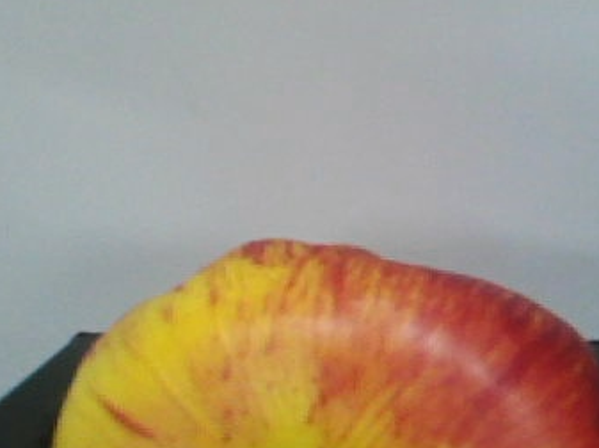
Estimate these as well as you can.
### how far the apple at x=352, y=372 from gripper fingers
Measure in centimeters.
3.3 cm

